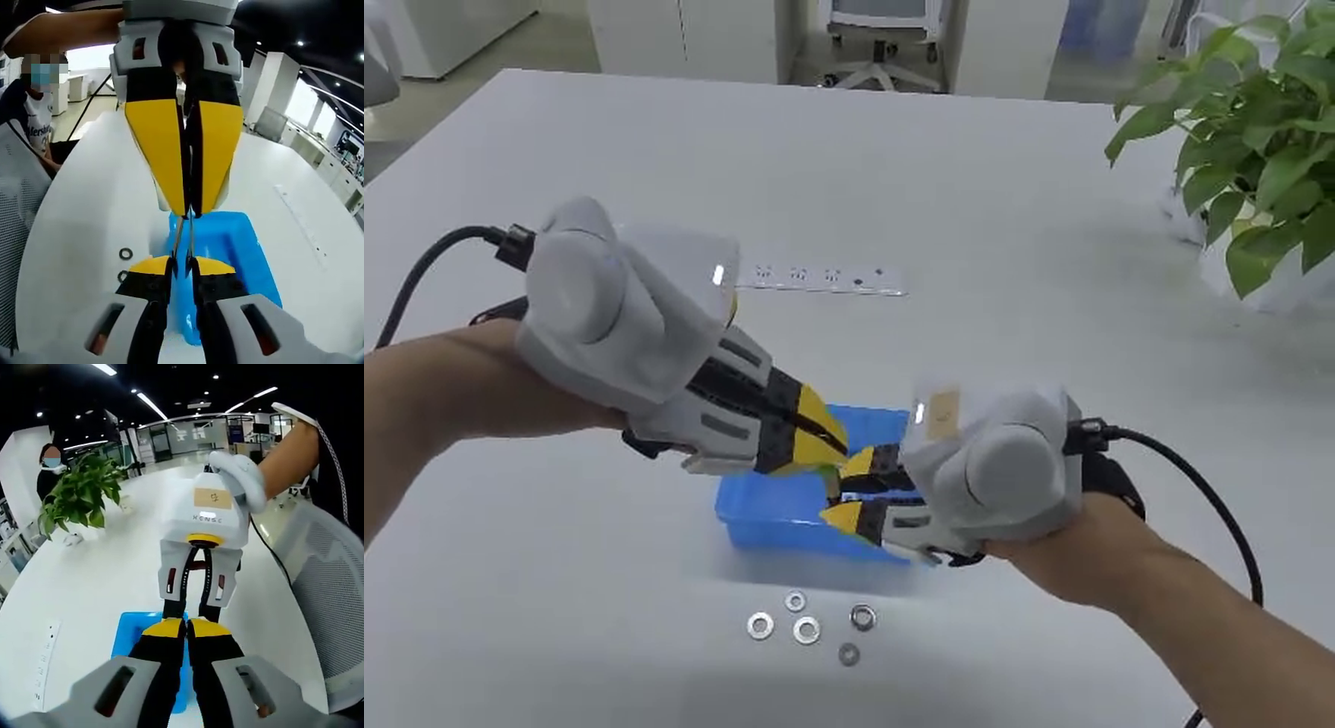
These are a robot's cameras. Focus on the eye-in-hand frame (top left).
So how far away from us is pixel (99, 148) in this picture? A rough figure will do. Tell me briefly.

Somewhere near 37 cm.

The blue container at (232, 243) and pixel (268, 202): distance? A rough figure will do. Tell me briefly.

Around 20 cm, point to point.

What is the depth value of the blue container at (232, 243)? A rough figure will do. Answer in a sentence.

It's 23 cm away.

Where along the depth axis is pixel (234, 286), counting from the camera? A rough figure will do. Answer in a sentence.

I'd estimate 7 cm.

